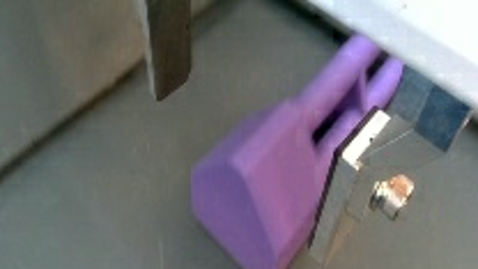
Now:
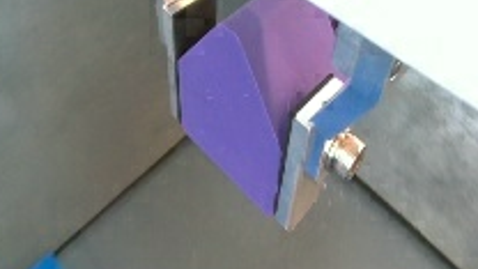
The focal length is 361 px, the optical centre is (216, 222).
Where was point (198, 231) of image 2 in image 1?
[170, 203]
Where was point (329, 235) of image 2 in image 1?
[408, 201]
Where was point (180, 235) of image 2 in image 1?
[136, 213]
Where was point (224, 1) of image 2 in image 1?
out of view
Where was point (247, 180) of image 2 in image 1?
moved
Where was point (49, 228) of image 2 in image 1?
out of view
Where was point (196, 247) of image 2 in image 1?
[165, 232]
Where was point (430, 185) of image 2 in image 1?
out of view
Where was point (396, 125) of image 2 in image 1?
out of view
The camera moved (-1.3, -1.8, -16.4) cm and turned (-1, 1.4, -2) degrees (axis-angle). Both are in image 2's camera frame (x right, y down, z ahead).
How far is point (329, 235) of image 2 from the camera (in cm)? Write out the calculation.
In image 1: (408, 201)
Lens distortion: small, but non-square pixels can throw off triangulation
Estimated depth ≈ 36.8 cm
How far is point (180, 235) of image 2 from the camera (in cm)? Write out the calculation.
In image 1: (136, 213)
Lens distortion: small
With the camera's turn undone = (136, 213) rotated by (1, -1.4, 2) degrees = (127, 204)
Shift in x = 127 - 180 = -53 px
Pixels from centre = 127 - 216 = -89 px
Depth = (focal length × move right - pixels from centre × move ahead) / shift = (361 × (-1.3) - (-89) × (-16.4)) / (-53) = (-469.3 - 1459.6) / (-53) = -1928.9 / (-53) = 36.4 cm
